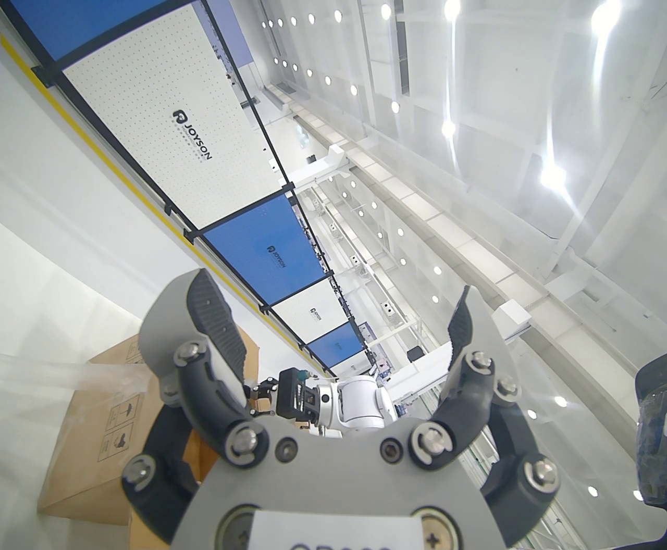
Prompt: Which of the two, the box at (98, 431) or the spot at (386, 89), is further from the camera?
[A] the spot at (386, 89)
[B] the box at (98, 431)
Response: A

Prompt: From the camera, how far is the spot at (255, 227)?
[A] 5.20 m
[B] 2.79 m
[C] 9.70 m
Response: B

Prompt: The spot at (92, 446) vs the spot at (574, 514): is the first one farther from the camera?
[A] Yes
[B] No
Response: B

